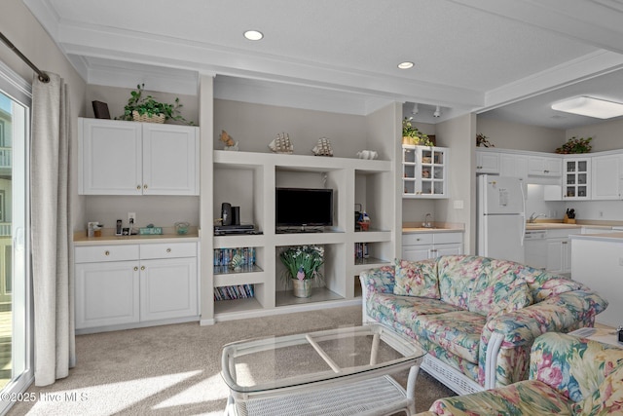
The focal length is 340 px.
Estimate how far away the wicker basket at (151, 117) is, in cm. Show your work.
Edge pixels: (132, 115), (165, 119)
Real size: about 34.0 cm
Apparent size = sqrt((165 - 132)^2 + (119 - 115)^2) = 33 px
Distance = focal length * real size / apparent size = 340 * 34.0 / 33 = 350.3 cm
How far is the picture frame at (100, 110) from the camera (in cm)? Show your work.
Edge pixels: (91, 101), (110, 118)
Real size: about 25.4 cm
Apparent size = sqrt((110 - 91)^2 + (118 - 101)^2) = 25 px
Distance = focal length * real size / apparent size = 340 * 25.4 / 25 = 345.4 cm
